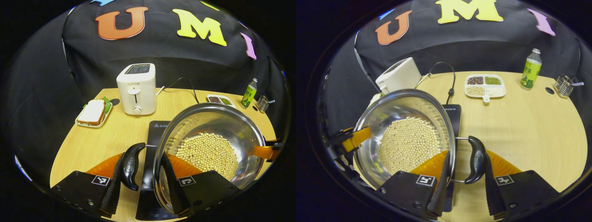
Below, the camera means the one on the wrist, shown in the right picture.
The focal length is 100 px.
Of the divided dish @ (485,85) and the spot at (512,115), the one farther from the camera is the divided dish @ (485,85).
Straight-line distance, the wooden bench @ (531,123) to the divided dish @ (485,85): 9 inches.
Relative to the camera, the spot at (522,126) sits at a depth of 9 inches.
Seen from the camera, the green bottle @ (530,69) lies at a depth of 9 inches.
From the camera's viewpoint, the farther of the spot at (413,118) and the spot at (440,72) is the spot at (440,72).
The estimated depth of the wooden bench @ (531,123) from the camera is 8 inches.
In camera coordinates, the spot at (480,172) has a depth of 4 inches.
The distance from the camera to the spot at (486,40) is 14 inches.
